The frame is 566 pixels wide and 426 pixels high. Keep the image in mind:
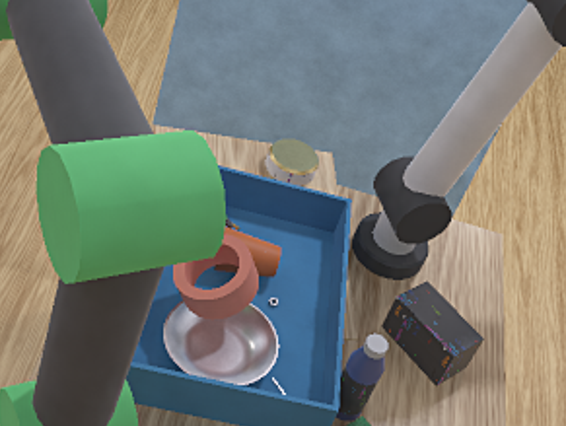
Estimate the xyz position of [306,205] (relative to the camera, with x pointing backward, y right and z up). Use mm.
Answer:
(-1583, 37, 12)

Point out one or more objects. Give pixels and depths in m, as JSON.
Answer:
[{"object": "bottle", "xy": [360, 376], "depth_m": 1.306}]

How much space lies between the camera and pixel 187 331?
4.588 feet

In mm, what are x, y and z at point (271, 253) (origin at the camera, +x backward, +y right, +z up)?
(-1472, -16, -59)

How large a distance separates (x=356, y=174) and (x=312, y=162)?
481 millimetres

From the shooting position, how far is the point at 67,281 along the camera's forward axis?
0.761 meters

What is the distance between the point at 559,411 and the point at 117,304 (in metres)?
2.052

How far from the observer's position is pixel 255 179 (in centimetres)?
155.7

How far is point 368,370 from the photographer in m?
1.301

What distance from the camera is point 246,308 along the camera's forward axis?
1428 millimetres

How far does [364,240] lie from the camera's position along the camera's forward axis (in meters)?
1.581

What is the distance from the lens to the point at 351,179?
7.078 ft

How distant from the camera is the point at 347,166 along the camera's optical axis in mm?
2134
